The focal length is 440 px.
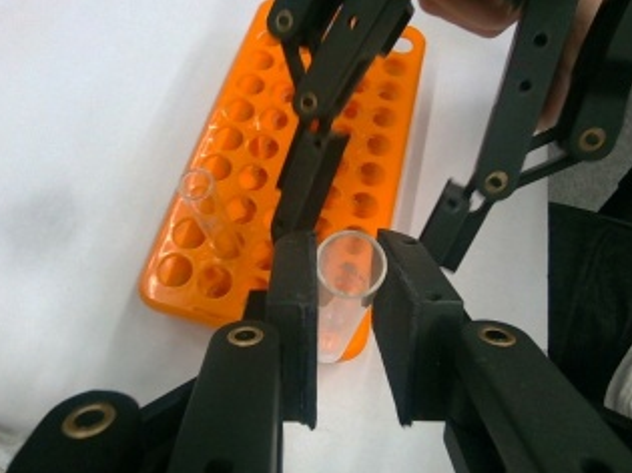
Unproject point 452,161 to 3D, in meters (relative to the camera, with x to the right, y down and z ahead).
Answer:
(0.102, -0.056, 0.330)

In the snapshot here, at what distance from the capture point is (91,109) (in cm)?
32.9

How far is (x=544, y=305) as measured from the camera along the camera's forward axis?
289mm

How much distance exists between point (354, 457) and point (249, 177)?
0.17 meters

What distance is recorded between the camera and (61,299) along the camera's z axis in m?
0.27

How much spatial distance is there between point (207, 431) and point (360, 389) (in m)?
0.22

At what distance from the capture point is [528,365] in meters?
0.06

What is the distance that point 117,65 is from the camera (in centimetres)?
34.8

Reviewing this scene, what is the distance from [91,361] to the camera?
0.26 meters

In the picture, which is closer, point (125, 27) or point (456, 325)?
point (456, 325)

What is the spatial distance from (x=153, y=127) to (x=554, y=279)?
0.37 meters

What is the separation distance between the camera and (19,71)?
34.0 cm

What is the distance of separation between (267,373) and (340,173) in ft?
0.71

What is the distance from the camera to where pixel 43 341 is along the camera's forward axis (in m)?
0.26

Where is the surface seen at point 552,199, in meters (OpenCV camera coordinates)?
(0.600, -0.094, 1.116)

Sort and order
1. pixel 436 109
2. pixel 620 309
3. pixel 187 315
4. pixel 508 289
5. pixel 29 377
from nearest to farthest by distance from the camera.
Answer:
pixel 187 315, pixel 29 377, pixel 508 289, pixel 436 109, pixel 620 309

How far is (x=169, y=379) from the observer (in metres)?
0.26

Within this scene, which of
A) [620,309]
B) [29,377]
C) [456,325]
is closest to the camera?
[456,325]

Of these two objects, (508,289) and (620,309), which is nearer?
(508,289)

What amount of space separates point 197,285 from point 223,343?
16.7 cm

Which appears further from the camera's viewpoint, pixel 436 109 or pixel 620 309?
pixel 620 309

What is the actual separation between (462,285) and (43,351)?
0.876 ft

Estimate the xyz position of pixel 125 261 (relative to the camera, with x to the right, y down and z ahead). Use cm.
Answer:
(-12.6, 1.7, 28.3)
